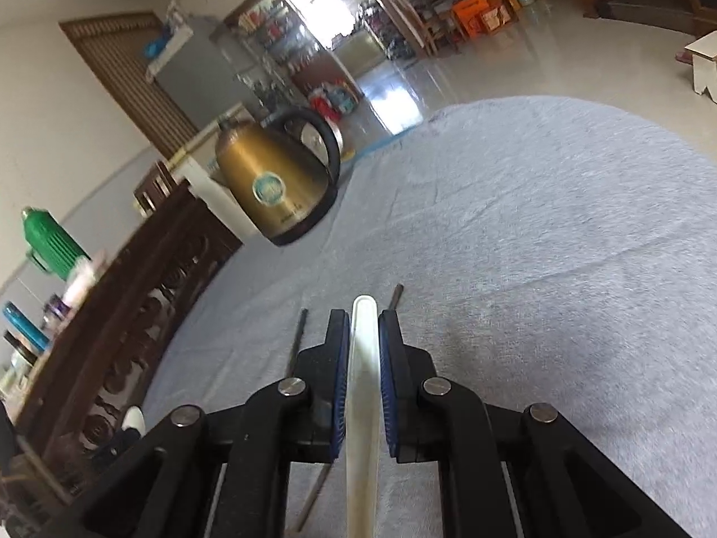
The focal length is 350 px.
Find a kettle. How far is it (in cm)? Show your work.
Location: (279, 183)
Edge pixels: (269, 116), (295, 239)
Apparent size = √((295 - 269)² + (239 - 116)²) = 126 px
Real size ≈ 20.5 cm
Distance = focal length · real size / apparent size = 350 · 20.5 / 126 = 56.9 cm
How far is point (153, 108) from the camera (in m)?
2.345
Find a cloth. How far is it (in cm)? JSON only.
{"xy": [576, 262], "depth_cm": 22.6}
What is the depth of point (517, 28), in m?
2.752
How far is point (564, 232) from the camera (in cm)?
25.3
